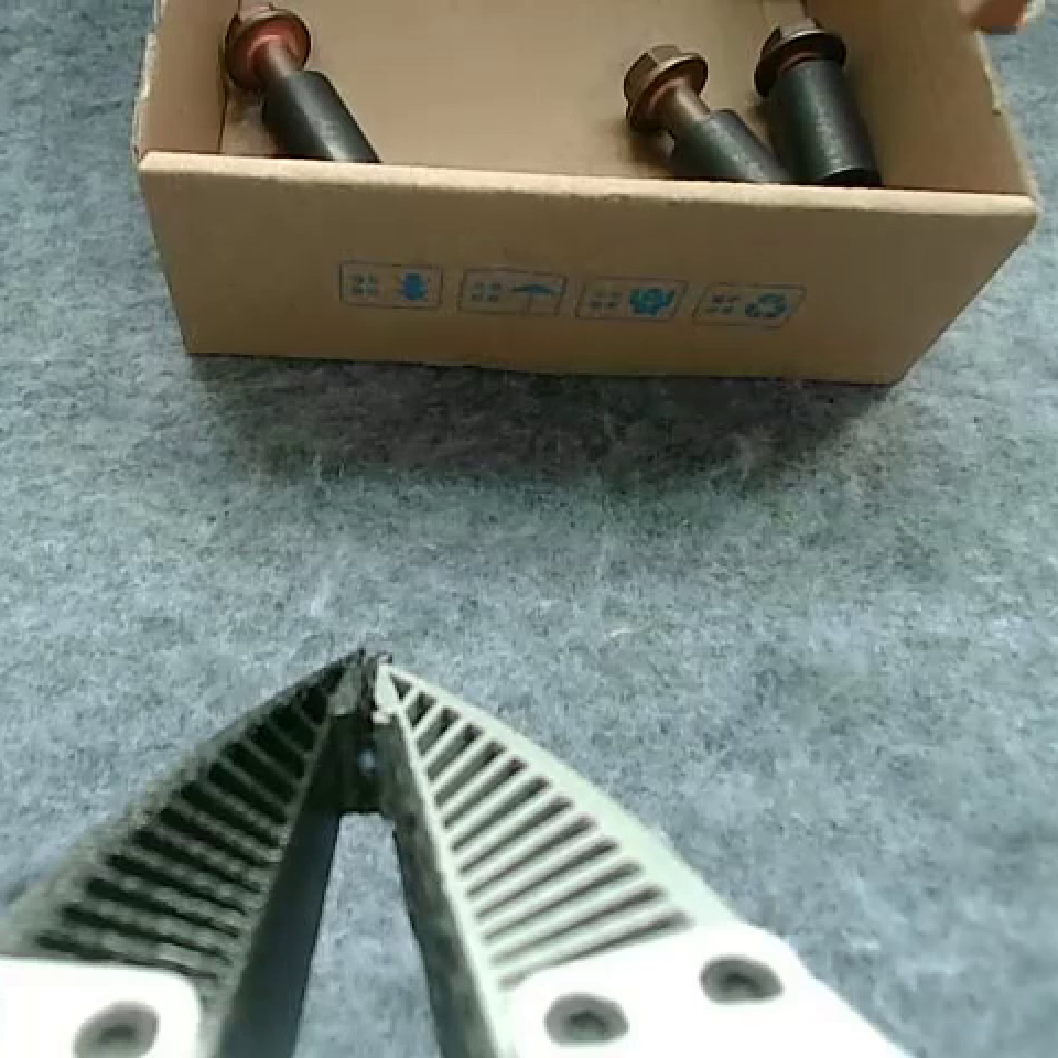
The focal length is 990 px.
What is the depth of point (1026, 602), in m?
0.190
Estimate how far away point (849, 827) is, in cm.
17.0
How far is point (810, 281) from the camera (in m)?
0.181
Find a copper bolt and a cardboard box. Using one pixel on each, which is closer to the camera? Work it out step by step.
Copper bolt: pixel (796, 42), depth ≈ 23.0 cm
Cardboard box: pixel (523, 241), depth ≈ 17.2 cm
Comparison: 17.2 < 23.0
Closer: cardboard box
